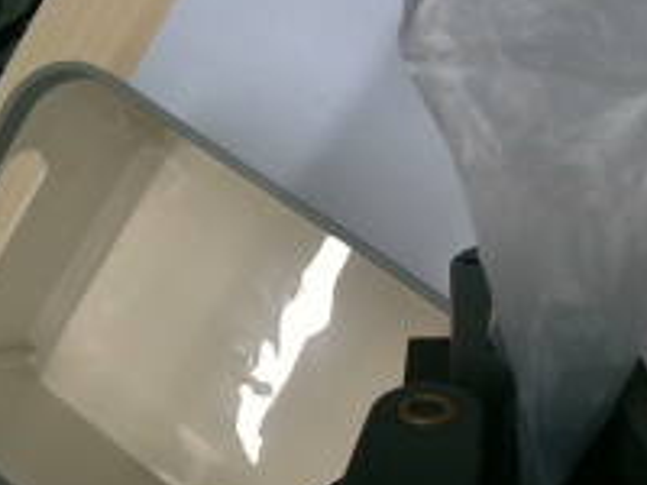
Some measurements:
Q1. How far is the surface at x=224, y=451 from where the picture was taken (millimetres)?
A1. 403 mm

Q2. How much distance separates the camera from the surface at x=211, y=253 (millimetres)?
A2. 416 mm

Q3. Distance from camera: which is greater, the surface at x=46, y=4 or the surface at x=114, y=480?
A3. the surface at x=46, y=4

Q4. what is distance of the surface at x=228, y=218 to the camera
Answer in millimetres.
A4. 414 mm

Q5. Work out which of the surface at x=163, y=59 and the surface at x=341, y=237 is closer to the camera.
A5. the surface at x=341, y=237

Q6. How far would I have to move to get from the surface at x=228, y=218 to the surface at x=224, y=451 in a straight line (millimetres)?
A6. 131 mm

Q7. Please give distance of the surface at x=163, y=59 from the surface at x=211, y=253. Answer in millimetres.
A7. 120 mm

